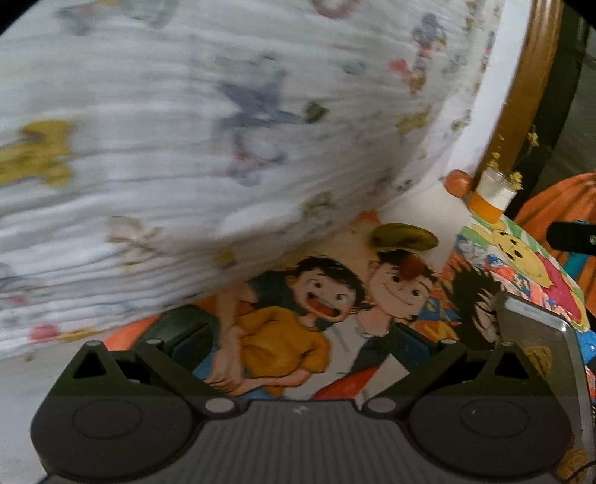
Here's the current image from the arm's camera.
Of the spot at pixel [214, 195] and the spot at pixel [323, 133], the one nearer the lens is the spot at pixel [214, 195].
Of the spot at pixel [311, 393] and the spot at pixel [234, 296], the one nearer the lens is the spot at pixel [311, 393].
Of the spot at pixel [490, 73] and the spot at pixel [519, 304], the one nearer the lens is the spot at pixel [519, 304].
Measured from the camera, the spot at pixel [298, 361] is 0.20 meters away.
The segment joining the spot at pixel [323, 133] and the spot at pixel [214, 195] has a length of 0.08 meters.
